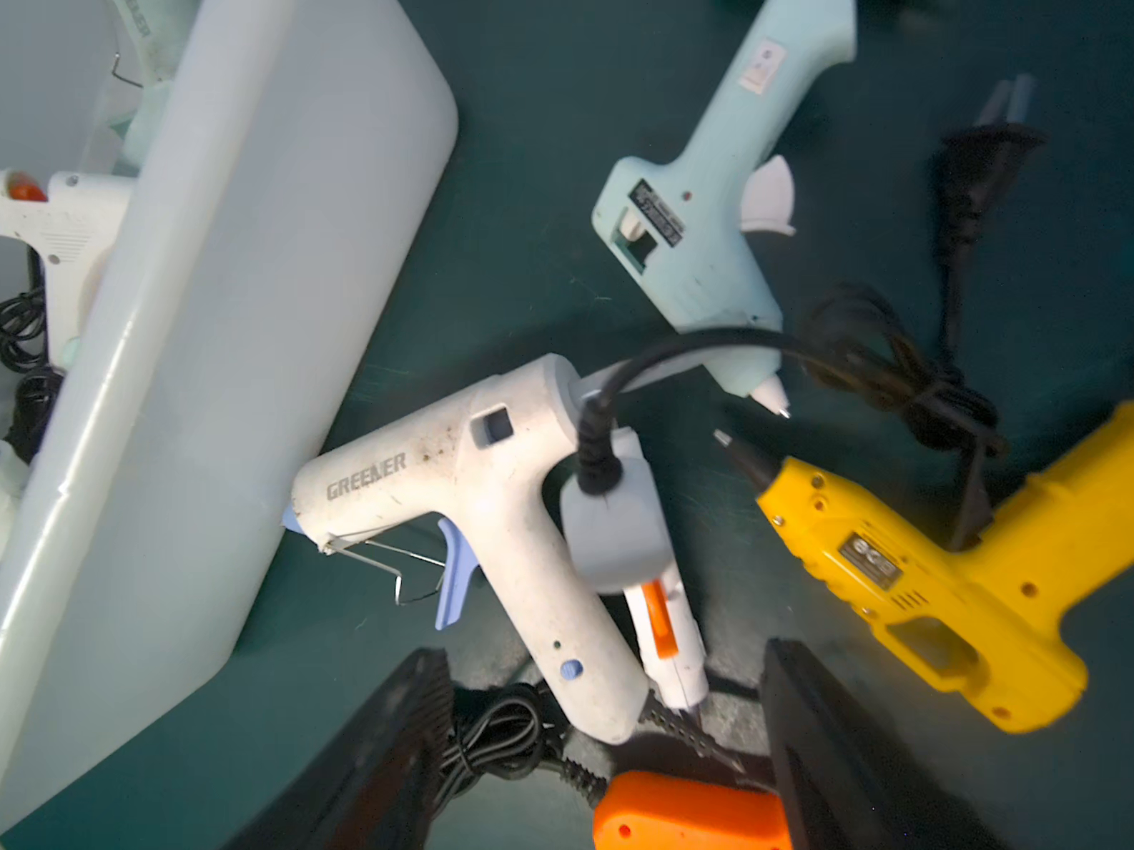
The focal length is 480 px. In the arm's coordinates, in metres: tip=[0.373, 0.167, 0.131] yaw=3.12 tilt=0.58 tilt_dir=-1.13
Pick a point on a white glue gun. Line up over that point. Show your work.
White glue gun: at (68, 221)
Where the gripper would land: (675, 543)
Offset right in the picture ~ -0.297 m
Offset up in the picture ~ 0.143 m
Picture right, in the arm's axes = (cos(yaw), sin(yaw)) = (cos(3.12), sin(3.12)) = (-1.000, 0.022)
Picture up, in the arm's axes = (-sin(yaw), cos(yaw)) = (-0.022, -1.000)
Move = offset right * picture right + offset up * picture up = -0.297 * (-1.000, 0.022) + 0.143 * (-0.022, -1.000) = (0.294, -0.150) m
Goal = tip + move = (0.373, 0.167) + (0.294, -0.150) = (0.667, 0.017) m
Length of the move = sqrt(0.294**2 + (-0.150)**2) = 0.330 m
Lined up before the move (within 0.02 m)? 0.330 >= 0.02, so no
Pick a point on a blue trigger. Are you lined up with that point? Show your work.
Blue trigger: at (459, 570)
Where the gripper would land: (675, 543)
Offset right in the picture ~ -0.094 m
Offset up in the picture ~ -0.012 m
Picture right, in the arm's axes = (cos(yaw), sin(yaw)) = (cos(3.12), sin(3.12)) = (-1.000, 0.022)
Picture up, in the arm's axes = (-sin(yaw), cos(yaw)) = (-0.022, -1.000)
Move = offset right * picture right + offset up * picture up = -0.094 * (-1.000, 0.022) + (-0.012) * (-0.022, -1.000) = (0.094, 0.010) m
Goal = tip + move = (0.373, 0.167) + (0.094, 0.010) = (0.467, 0.177) m
Length of the move = sqrt(0.094**2 + 0.010**2) = 0.095 m
Lined up (within 0.02 m)? 0.095 >= 0.02, so no
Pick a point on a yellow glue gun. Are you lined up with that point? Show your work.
Yellow glue gun: at (964, 615)
Where the gripper would land: (675, 543)
Offset right in the picture ~ 0.099 m
Offset up in the picture ~ -0.011 m
Picture right, in the arm's axes = (cos(yaw), sin(yaw)) = (cos(3.12), sin(3.12)) = (-1.000, 0.022)
Picture up, in the arm's axes = (-sin(yaw), cos(yaw)) = (-0.022, -1.000)
Move = offset right * picture right + offset up * picture up = 0.099 * (-1.000, 0.022) + (-0.011) * (-0.022, -1.000) = (-0.099, 0.013) m
Goal = tip + move = (0.373, 0.167) + (-0.099, 0.013) = (0.274, 0.180) m
Length of the move = sqrt((-0.099)**2 + 0.013**2) = 0.100 m
Lined up (within 0.02 m)? 0.100 >= 0.02, so no
